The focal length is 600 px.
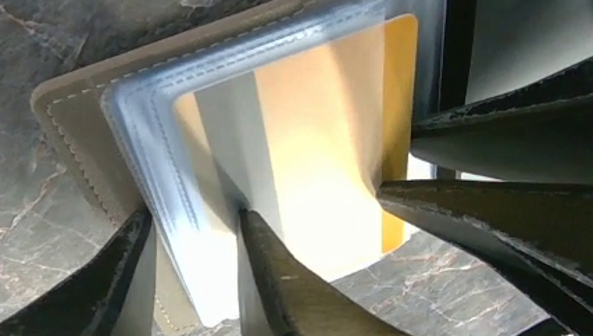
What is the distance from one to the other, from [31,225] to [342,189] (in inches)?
3.09

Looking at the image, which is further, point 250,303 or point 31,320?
point 250,303

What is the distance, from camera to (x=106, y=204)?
0.462 ft

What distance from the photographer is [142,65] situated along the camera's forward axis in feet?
0.394

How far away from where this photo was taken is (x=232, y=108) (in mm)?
126

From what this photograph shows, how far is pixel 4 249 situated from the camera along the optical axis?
0.142m

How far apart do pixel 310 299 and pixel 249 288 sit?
0.096ft

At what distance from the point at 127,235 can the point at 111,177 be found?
0.021m

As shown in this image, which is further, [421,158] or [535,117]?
[421,158]

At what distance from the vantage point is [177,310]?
0.176 meters

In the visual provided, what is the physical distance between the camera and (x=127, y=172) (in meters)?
0.133

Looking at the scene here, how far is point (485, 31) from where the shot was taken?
142mm

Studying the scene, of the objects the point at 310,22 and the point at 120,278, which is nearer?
the point at 120,278

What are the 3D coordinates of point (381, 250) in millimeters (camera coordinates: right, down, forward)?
(24, 24, 186)

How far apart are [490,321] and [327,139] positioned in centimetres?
17.8

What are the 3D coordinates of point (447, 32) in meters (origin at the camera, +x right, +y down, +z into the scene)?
(0.033, -0.030, 0.139)

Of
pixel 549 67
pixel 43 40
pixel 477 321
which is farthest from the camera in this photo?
pixel 477 321

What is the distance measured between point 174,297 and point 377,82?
0.084m

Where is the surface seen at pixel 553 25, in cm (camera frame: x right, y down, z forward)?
(5.8, -3.3, 14.8)

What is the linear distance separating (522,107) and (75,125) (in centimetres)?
9.3

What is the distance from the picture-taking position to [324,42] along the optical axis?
4.88 inches

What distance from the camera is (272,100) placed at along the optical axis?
0.423ft

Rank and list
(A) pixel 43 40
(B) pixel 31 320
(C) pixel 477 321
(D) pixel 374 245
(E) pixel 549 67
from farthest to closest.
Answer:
(C) pixel 477 321
(D) pixel 374 245
(E) pixel 549 67
(A) pixel 43 40
(B) pixel 31 320
